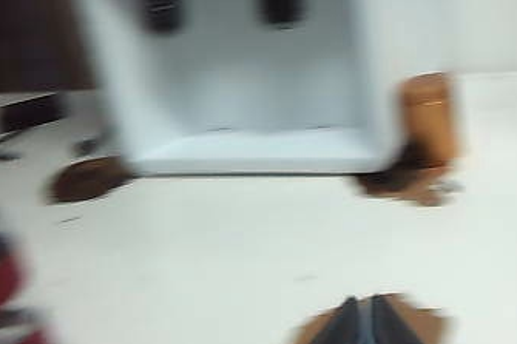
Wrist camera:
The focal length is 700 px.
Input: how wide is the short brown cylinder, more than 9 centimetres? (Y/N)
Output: N.
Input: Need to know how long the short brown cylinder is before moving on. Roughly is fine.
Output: That's around 7 centimetres.
